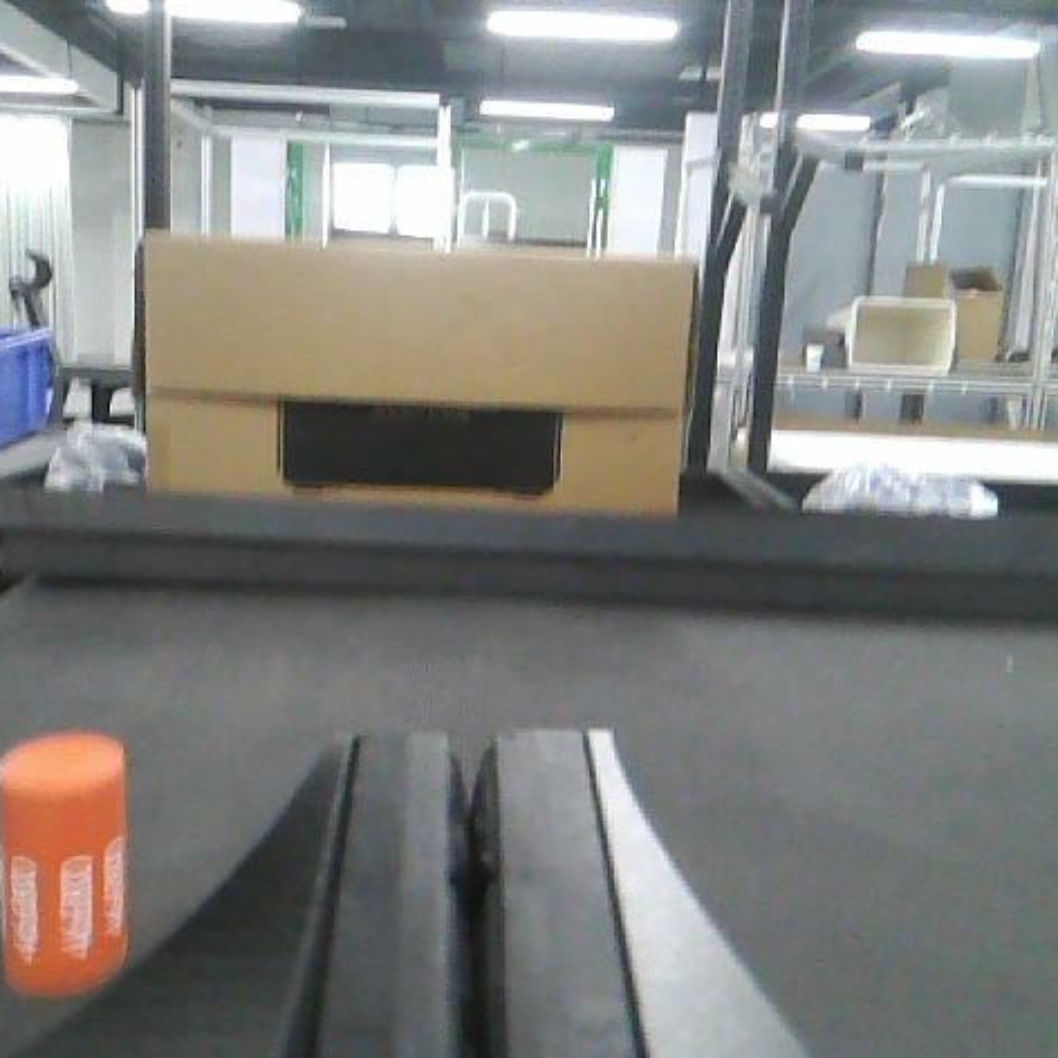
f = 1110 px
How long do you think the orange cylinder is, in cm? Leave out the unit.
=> 9.6
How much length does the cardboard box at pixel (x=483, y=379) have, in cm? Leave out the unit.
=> 46.5
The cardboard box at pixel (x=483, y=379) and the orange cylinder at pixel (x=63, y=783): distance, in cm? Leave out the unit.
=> 59.6
